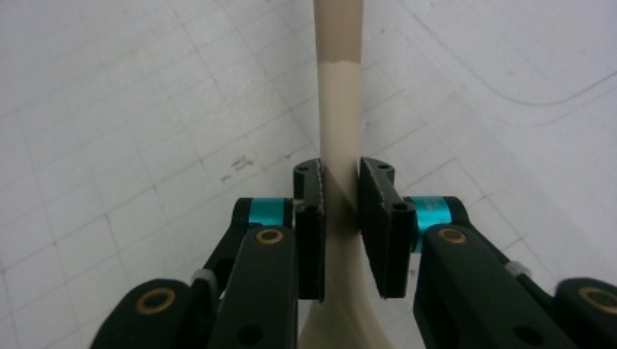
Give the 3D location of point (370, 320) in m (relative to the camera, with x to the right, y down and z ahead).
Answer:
(0.018, 0.044, 0.094)

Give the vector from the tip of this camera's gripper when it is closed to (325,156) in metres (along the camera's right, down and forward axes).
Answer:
(-0.004, -0.012, -0.015)

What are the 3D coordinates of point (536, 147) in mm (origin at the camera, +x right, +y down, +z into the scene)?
(94, -11, 129)

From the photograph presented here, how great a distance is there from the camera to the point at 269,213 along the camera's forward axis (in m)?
0.080

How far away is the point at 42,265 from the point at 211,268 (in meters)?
0.115

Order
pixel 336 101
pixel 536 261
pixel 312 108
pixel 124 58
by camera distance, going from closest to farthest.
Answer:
pixel 336 101
pixel 536 261
pixel 312 108
pixel 124 58

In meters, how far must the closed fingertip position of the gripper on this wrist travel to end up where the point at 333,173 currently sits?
0.018

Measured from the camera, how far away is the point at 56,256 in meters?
0.135

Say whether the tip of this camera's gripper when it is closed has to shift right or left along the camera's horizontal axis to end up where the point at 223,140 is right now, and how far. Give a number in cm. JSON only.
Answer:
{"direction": "left", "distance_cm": 4.8}

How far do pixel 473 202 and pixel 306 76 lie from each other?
9.2 centimetres

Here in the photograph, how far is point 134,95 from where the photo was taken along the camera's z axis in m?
0.158

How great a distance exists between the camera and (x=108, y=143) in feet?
0.495

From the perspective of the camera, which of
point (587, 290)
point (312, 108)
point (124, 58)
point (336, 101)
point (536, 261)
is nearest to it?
point (587, 290)

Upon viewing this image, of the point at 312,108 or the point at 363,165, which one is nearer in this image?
the point at 363,165

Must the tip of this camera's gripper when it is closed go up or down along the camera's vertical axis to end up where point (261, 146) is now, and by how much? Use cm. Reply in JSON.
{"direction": "up", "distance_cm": 1.9}

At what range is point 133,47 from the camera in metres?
0.169

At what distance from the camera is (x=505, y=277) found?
54 millimetres

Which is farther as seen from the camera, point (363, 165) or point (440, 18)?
point (440, 18)

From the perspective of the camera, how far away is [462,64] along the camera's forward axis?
0.146 m

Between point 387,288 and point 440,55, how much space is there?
118 mm

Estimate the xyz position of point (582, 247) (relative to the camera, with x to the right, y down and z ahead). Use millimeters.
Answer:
(101, 27, 115)

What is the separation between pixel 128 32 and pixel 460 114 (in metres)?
0.177

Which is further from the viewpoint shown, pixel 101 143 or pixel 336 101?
pixel 101 143

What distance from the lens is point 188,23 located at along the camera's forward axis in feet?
0.559

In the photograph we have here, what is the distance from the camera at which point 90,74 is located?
16.6 cm

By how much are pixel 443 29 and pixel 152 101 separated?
0.147m

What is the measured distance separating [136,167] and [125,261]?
42 mm
